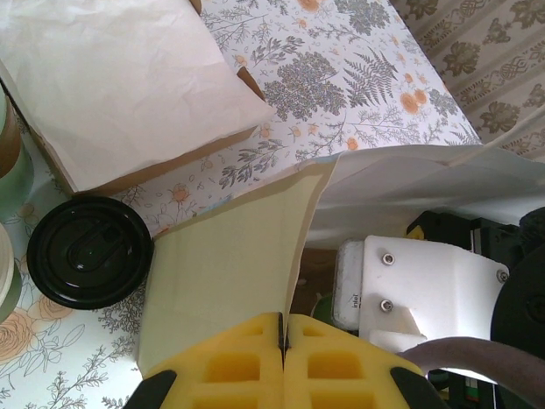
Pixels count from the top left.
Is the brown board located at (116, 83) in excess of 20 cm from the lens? yes
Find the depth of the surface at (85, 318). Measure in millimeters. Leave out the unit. 287
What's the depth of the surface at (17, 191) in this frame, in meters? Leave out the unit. 0.266
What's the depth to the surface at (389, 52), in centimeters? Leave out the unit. 60.5
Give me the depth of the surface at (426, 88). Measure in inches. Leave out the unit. 24.5
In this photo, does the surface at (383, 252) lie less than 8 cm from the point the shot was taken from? no
